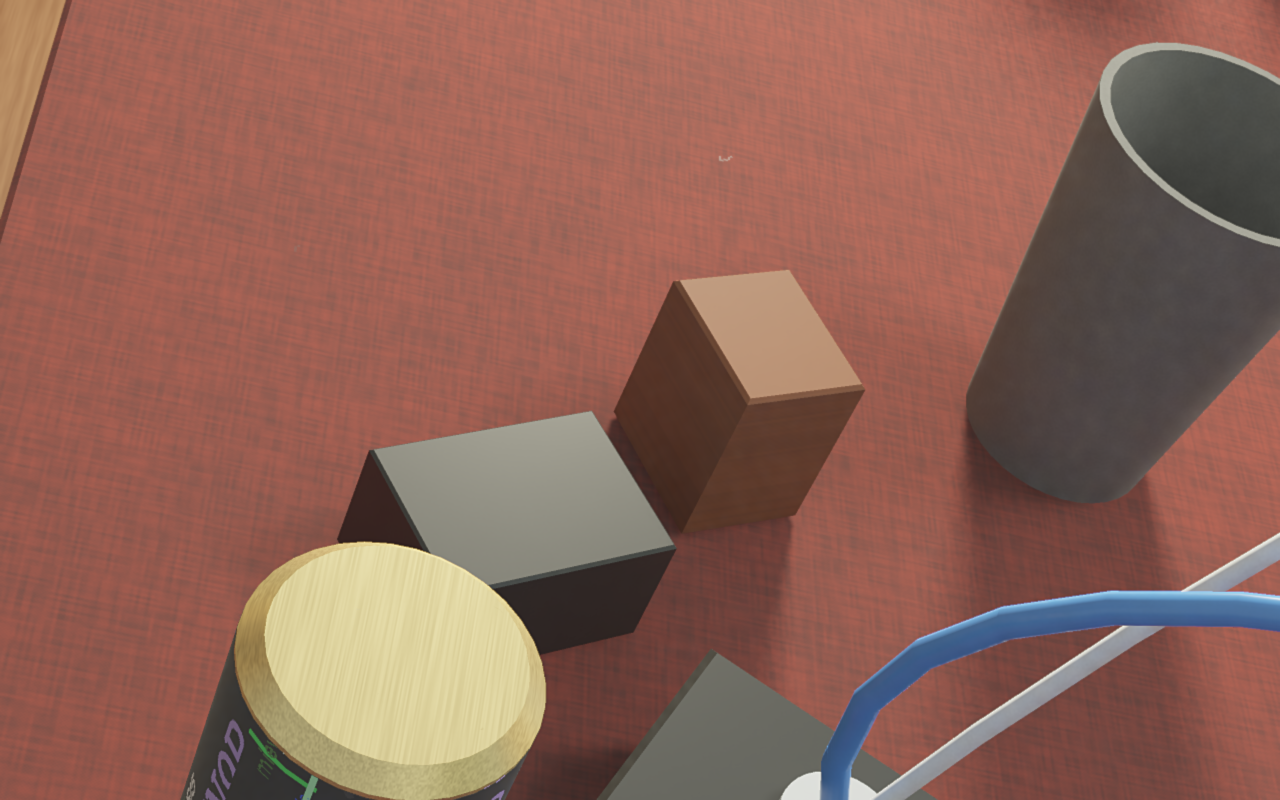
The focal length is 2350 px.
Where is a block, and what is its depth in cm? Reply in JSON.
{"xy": [736, 399], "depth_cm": 58.8}
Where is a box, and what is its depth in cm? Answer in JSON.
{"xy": [524, 522], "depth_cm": 55.5}
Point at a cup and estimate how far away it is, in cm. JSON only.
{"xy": [1138, 275], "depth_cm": 61.3}
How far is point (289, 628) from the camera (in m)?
0.385
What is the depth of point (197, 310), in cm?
61.9
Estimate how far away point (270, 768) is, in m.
0.378
